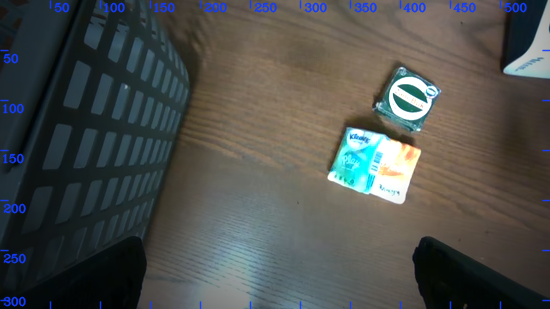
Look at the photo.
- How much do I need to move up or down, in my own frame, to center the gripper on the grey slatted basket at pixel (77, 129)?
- 13 millimeters up
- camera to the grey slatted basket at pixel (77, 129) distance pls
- Approximately 167 millimeters
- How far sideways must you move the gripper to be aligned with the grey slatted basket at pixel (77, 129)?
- 120 millimeters left
